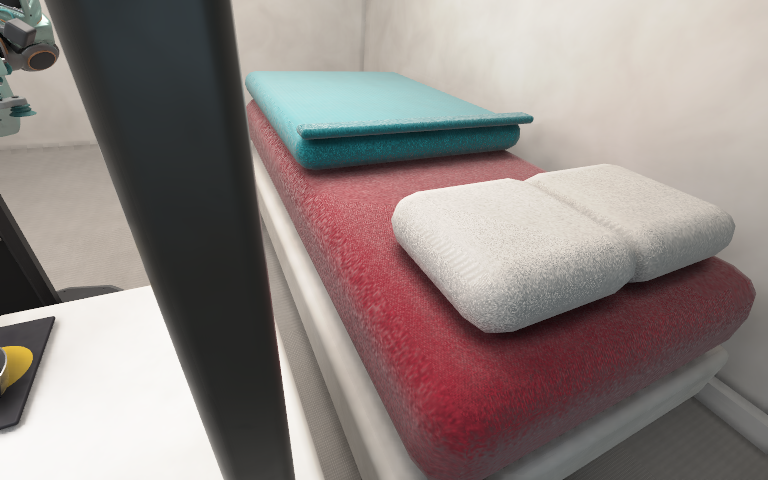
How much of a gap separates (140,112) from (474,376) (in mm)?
750

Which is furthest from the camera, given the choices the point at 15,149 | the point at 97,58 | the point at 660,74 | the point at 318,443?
the point at 15,149

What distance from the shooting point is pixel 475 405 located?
2.281 ft

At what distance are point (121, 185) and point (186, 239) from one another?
0.075ft

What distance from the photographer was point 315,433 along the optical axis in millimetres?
1255

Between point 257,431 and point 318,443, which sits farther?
point 318,443

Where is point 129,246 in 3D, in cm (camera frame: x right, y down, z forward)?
(-145.9, 3.7, 205.2)

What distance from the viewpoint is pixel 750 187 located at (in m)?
1.27

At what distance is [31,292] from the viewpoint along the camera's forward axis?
1.16 metres

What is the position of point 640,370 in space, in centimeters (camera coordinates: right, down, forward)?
(63.9, 32.5, 89.1)

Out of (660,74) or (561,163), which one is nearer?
(660,74)

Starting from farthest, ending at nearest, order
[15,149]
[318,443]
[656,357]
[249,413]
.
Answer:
[15,149]
[318,443]
[656,357]
[249,413]

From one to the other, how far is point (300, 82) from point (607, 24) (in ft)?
5.38

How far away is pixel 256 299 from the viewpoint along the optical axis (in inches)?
5.48

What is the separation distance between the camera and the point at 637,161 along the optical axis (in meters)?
1.59

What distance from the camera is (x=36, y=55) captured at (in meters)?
0.88

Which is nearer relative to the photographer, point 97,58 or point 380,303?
point 97,58

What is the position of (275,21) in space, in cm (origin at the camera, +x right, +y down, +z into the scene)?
(-101.9, -205.1, 336.0)

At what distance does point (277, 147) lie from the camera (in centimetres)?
181.0

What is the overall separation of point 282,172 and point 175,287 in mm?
1623

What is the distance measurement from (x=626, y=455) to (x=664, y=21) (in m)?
1.65

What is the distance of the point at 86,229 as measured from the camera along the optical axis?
2.16 meters

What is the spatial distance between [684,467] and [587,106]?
1535 millimetres
